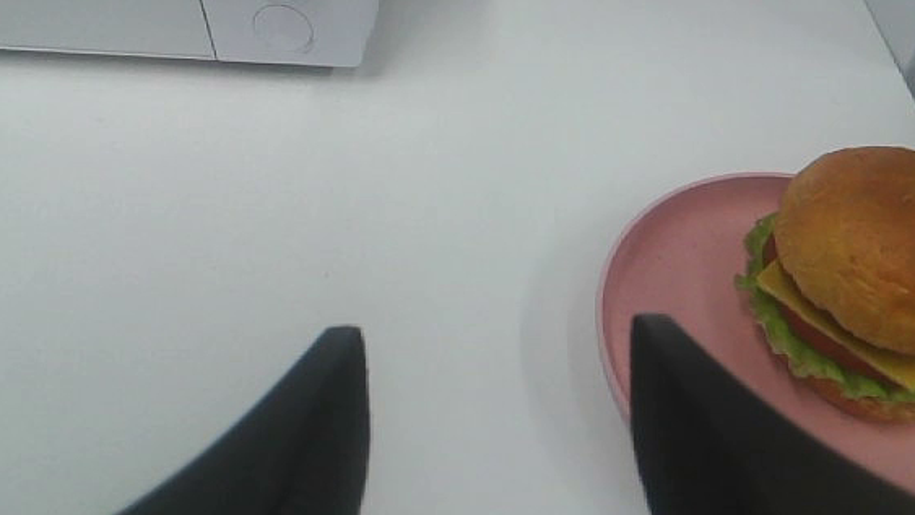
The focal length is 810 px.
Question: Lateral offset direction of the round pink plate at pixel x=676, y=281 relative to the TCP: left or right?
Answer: Right

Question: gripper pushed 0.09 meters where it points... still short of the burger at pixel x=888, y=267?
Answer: Yep

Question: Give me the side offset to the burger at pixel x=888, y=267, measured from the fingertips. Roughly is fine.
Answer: 0.17 meters right

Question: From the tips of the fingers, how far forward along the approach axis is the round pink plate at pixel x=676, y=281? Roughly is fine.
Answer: 0.27 meters

